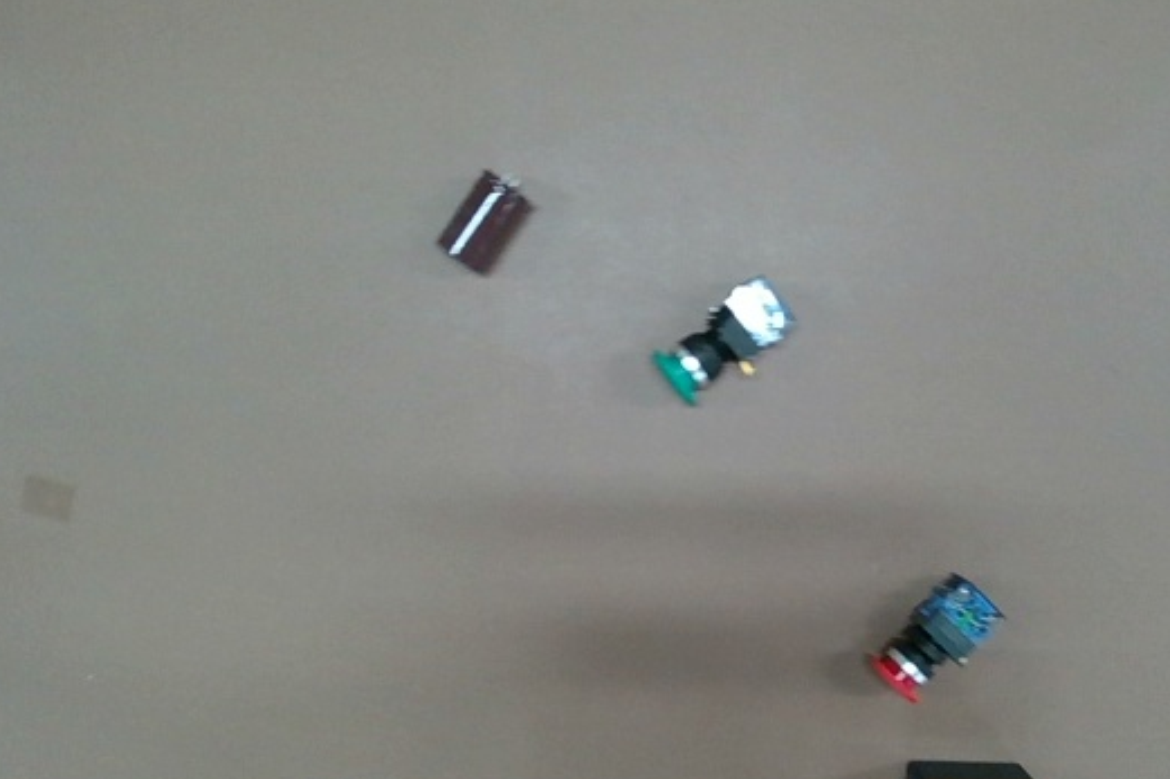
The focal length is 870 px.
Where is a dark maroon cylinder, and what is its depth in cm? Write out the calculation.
Position in the image: (495, 209)
Edge pixels: (460, 260), (513, 180)
Span in pixels = √((513 - 460)² + (260 - 180)²) = 96 px
True span ≈ 5.4 cm
Distance from the camera = focal length · true span / span in pixels = 870 · 5.4 / 96 = 48.9 cm
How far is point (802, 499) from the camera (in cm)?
53.5
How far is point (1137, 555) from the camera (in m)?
0.542
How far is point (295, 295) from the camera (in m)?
0.513
